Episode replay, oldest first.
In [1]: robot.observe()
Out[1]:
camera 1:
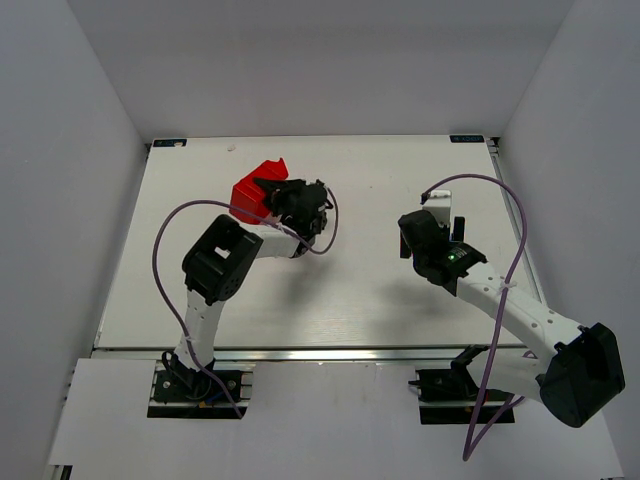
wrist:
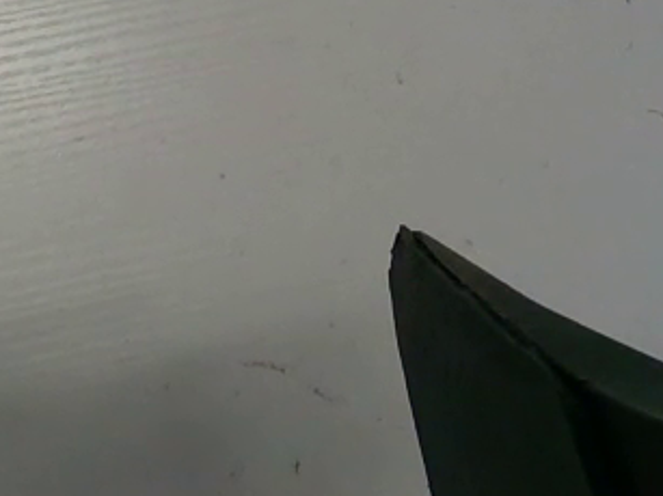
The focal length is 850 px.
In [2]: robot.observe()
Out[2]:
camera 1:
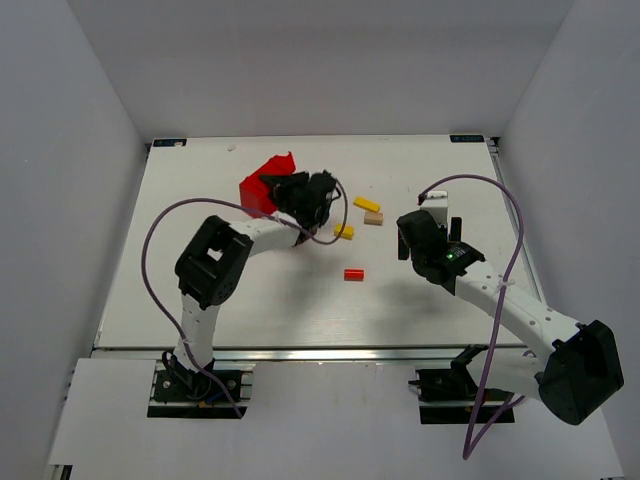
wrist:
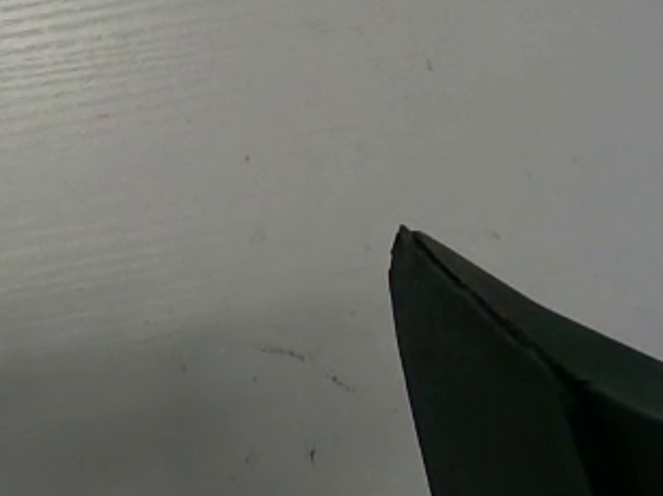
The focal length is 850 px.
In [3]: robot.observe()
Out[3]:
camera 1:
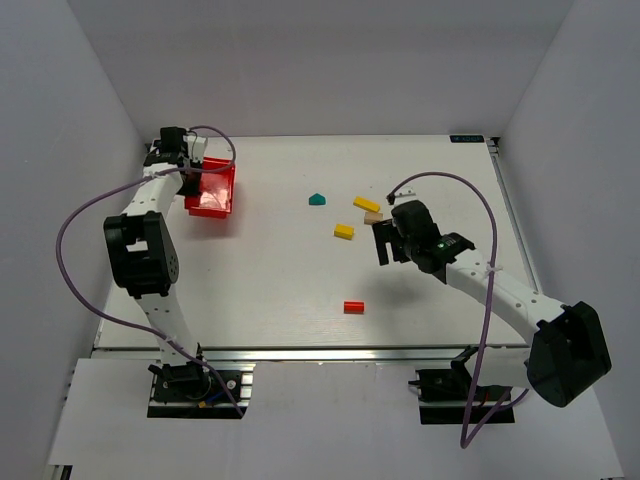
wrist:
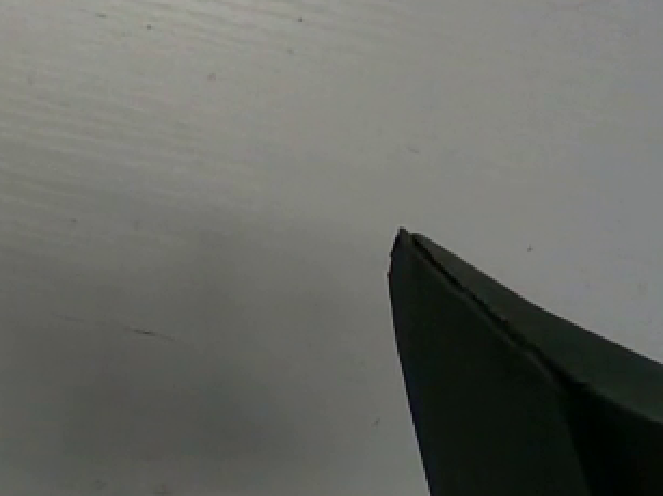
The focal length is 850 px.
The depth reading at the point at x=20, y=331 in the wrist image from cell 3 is 25.0 centimeters.
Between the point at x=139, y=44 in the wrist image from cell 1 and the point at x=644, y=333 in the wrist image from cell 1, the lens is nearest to the point at x=139, y=44 in the wrist image from cell 1.
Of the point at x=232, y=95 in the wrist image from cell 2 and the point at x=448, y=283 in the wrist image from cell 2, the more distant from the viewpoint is the point at x=232, y=95 in the wrist image from cell 2.
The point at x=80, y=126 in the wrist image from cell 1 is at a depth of 26.9 centimeters.
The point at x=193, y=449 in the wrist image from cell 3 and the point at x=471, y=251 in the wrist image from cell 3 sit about 10.8 centimeters from each other.
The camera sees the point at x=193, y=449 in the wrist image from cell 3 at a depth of 27.2 centimeters.
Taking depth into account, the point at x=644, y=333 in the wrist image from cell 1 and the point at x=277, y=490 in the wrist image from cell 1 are 15.7 centimeters apart.
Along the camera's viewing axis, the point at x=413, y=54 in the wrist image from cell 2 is 30.3 centimeters out.
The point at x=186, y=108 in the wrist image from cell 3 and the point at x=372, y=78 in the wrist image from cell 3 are 5.7 centimeters apart.
